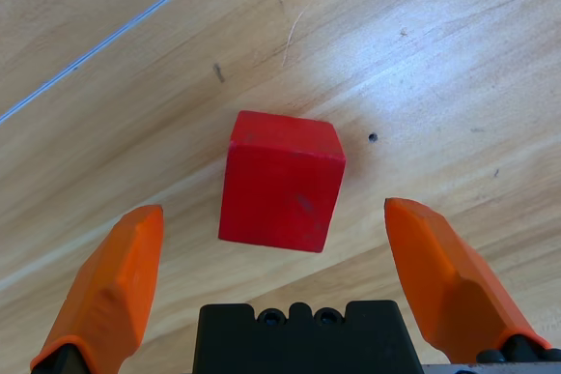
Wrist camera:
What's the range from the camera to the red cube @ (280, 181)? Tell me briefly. The distance from the camera to the red cube @ (280, 181) is 13 centimeters.
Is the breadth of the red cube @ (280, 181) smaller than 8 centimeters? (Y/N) Y
